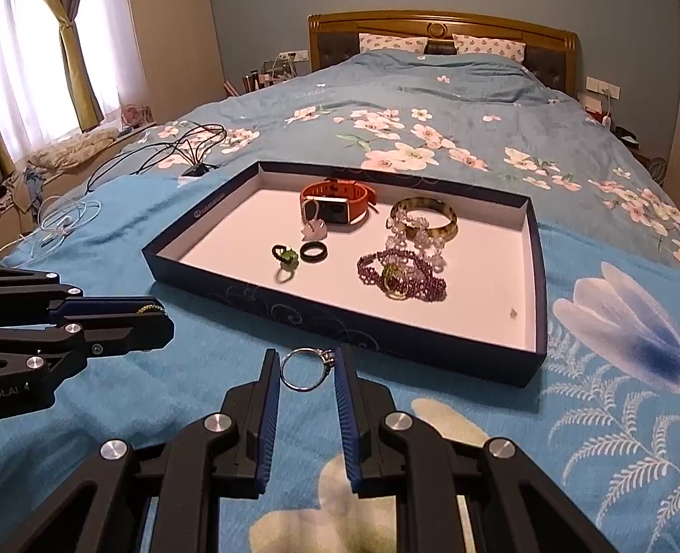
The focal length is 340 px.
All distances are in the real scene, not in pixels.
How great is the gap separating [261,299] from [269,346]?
0.031 metres

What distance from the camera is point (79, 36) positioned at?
1458 millimetres

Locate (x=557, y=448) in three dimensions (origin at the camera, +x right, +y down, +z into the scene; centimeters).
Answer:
(12.1, 9.2, 14.1)

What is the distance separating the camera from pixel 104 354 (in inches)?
4.62

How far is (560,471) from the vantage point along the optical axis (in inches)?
5.11

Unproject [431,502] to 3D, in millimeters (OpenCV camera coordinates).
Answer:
(19, 44, 55)

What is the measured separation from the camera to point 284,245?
29.2cm

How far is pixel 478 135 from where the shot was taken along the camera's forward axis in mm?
803

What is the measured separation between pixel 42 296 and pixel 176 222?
0.170m

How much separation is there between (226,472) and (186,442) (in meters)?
0.012

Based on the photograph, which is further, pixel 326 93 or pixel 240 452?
pixel 326 93

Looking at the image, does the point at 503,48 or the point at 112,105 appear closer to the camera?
the point at 503,48

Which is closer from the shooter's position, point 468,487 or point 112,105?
point 468,487

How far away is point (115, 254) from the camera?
0.302 meters

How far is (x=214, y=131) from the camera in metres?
1.000

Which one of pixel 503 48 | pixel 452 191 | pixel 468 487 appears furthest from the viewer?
pixel 503 48

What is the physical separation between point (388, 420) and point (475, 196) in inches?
10.78

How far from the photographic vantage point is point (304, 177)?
362 millimetres

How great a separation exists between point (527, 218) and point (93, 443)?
37.6 centimetres

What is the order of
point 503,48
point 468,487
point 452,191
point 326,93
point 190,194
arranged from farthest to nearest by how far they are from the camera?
point 503,48 > point 326,93 > point 190,194 > point 452,191 > point 468,487

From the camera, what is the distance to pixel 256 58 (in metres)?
2.319

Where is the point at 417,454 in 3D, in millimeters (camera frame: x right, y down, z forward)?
(18, 40, 69)

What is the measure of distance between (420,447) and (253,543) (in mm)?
109
